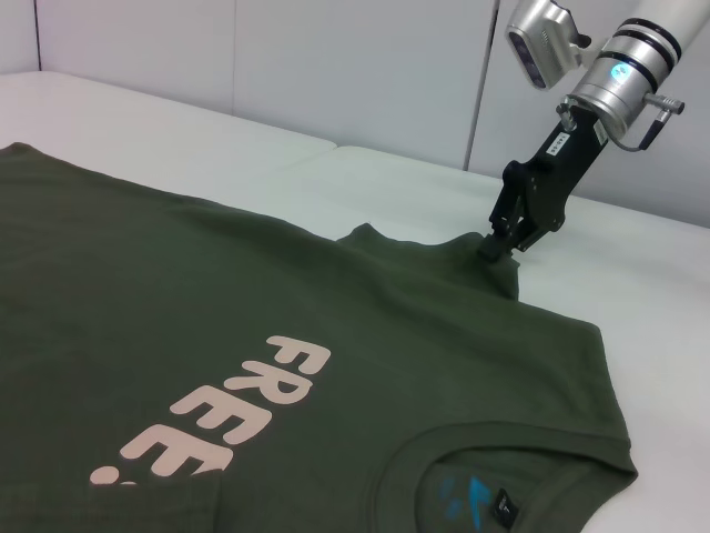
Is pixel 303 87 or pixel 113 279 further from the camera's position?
pixel 303 87

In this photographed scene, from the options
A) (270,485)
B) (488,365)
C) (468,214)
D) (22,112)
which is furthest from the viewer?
(22,112)

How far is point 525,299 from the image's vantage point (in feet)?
1.832

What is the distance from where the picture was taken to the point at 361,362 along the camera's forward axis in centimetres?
44.2

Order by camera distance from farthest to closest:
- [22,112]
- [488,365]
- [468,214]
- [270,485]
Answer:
[22,112]
[468,214]
[488,365]
[270,485]

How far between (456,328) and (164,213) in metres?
0.303

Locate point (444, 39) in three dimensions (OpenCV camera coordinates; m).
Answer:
(0.119, -0.283, 0.833)

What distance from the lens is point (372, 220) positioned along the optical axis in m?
0.683

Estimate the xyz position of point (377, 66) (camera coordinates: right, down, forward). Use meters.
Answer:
(0.040, -0.266, 0.881)

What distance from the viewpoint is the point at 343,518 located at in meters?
0.321

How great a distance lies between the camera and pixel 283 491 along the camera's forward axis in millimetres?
332

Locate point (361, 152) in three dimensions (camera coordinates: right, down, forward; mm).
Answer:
(19, -157, 902)

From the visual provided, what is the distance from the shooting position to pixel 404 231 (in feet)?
2.177

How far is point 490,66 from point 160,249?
1.563ft

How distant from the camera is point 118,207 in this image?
63.8 cm

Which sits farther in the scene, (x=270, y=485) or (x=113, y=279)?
(x=113, y=279)

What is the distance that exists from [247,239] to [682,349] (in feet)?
1.171

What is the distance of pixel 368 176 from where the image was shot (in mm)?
812

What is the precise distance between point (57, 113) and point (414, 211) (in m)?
0.511

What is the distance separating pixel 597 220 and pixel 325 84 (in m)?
0.401

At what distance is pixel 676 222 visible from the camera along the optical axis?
0.778 m

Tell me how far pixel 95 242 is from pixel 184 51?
20.75 inches

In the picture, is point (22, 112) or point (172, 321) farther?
point (22, 112)
